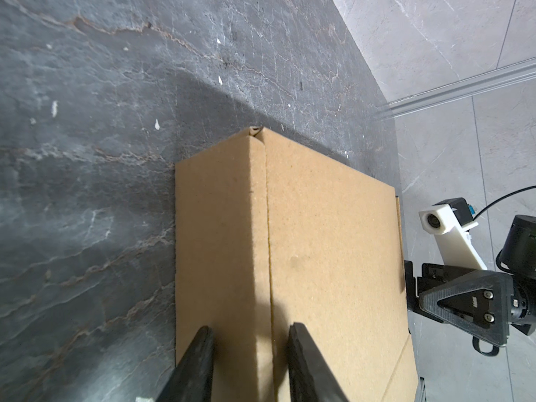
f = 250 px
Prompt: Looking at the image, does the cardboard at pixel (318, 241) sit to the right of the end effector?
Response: yes

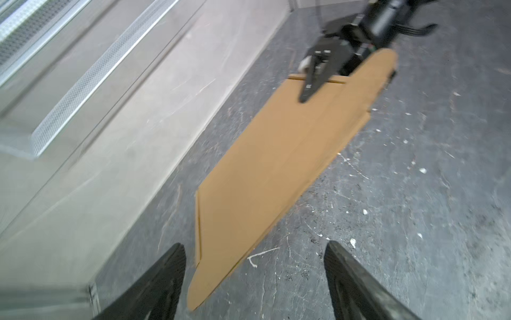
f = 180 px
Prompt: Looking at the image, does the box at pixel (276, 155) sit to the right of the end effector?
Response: yes

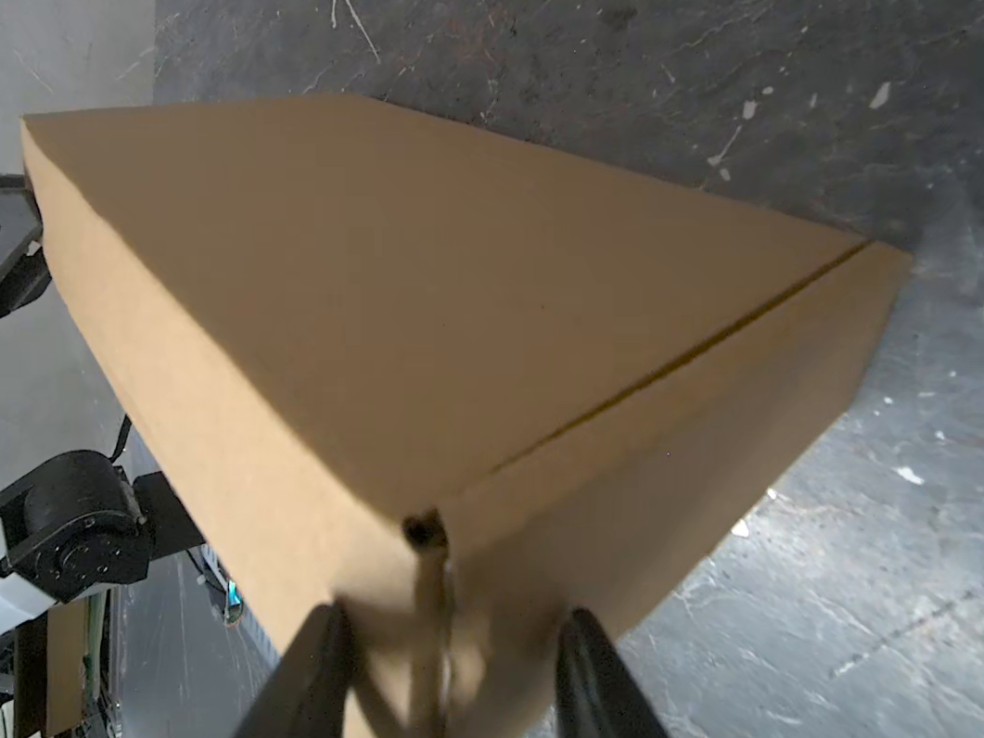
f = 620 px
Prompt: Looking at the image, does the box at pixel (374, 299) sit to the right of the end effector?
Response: no

